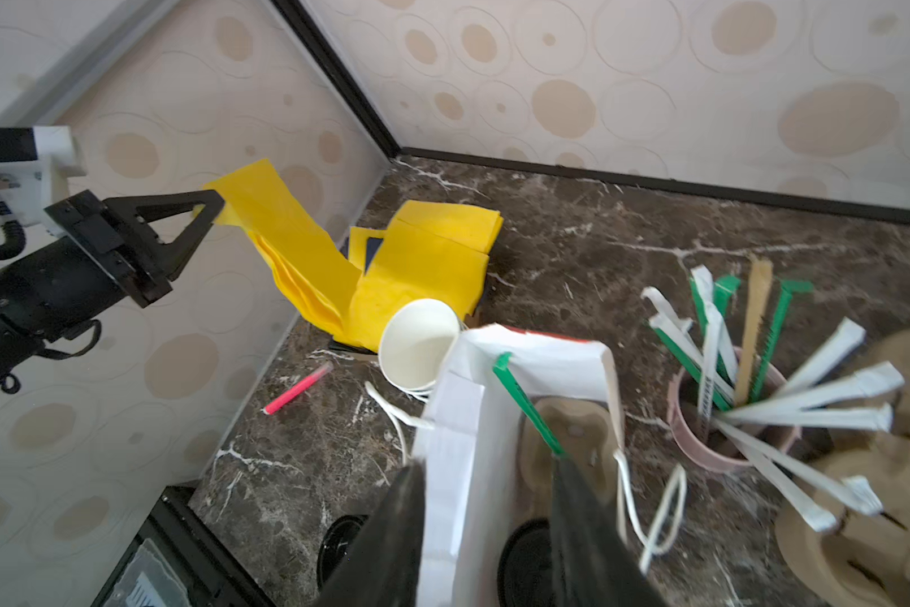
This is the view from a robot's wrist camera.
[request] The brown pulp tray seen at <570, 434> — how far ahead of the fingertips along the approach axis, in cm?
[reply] Around 26.0 centimetres.
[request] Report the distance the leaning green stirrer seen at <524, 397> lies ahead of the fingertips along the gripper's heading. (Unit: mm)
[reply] Around 208 millimetres.
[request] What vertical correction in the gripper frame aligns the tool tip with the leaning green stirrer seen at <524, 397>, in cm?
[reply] 17.8 centimetres down.
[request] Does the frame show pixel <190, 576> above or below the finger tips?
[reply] Below.
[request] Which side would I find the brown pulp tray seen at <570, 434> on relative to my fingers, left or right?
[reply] Right.
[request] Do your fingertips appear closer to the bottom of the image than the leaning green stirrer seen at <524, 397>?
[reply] Yes.
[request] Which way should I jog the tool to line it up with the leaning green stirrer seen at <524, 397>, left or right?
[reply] Right.
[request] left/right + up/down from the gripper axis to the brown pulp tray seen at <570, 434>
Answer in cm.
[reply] 9.8 centimetres right, 28.2 centimetres down.
